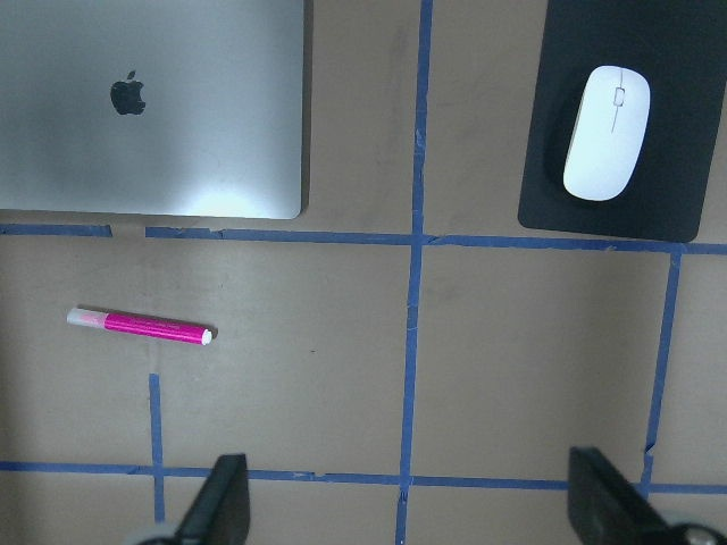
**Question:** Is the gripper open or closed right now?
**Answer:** Open, jaws wide apart

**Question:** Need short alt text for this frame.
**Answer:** Desk items on a blue-taped work surface

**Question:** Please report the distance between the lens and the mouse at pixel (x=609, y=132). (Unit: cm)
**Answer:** 44.1

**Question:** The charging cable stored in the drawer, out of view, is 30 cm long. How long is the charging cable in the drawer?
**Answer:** 30 cm

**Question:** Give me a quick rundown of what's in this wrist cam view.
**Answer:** A tan work surface is marked into sections with blue tape. A closed silver laptop is at the upper left, a white mouse sits on a black pad at the upper right, and a pink marker-like pen lies on the left. Two dark gripper fingers show at the bottom edge.

